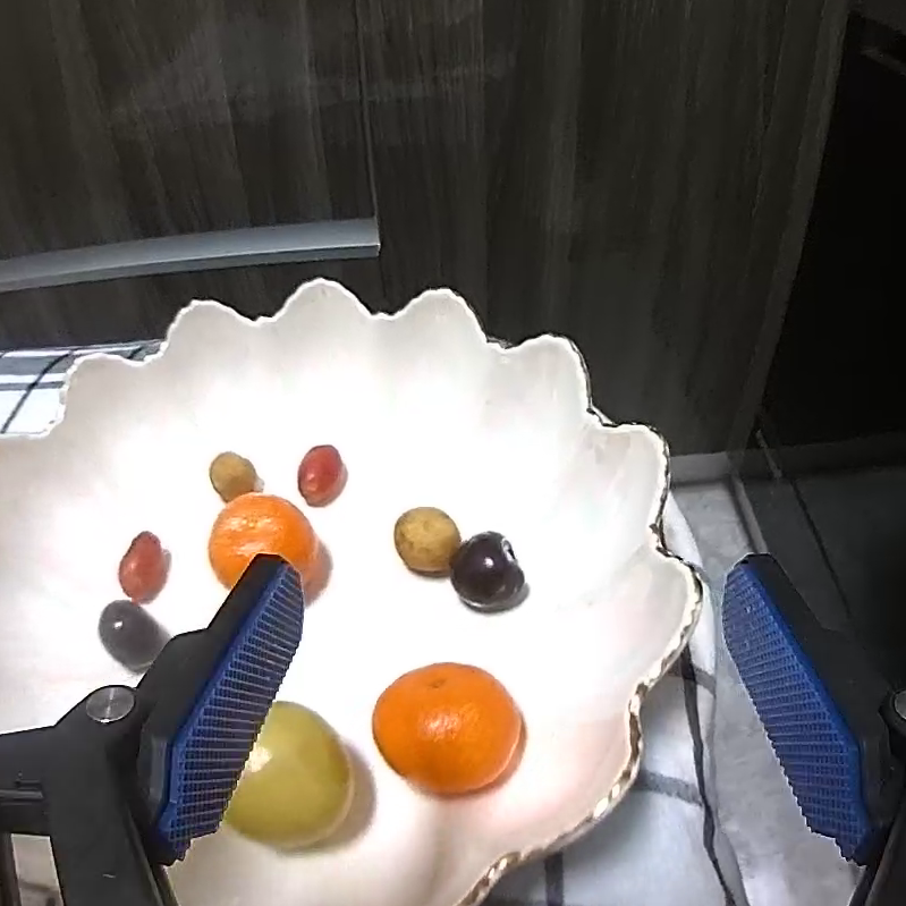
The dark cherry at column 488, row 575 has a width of twenty-six millimetres.
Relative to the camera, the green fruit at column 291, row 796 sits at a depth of one hundred sixty-six millimetres.
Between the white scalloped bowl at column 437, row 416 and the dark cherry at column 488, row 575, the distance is eighty-six millimetres.
